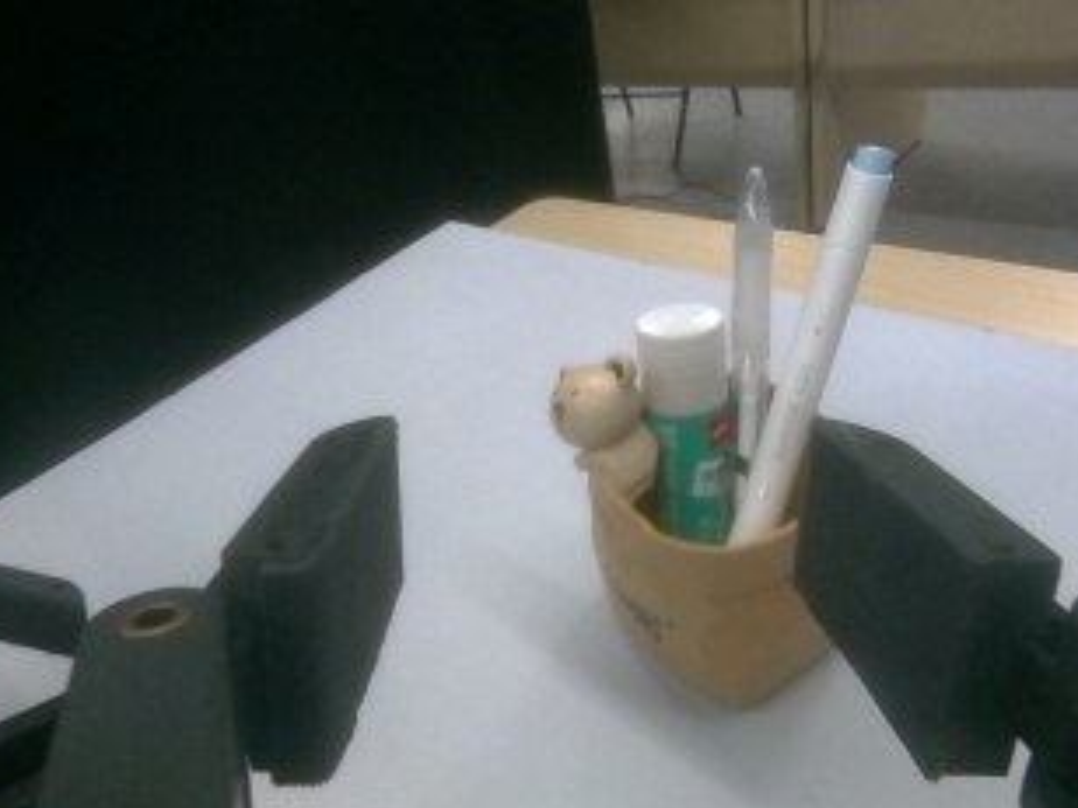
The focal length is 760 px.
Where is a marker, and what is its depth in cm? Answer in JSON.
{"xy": [869, 169], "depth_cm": 20.1}
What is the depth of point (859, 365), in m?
0.355
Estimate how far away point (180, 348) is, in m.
0.933
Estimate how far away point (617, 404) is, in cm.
21.5
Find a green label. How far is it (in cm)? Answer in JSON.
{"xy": [694, 438], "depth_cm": 22.6}
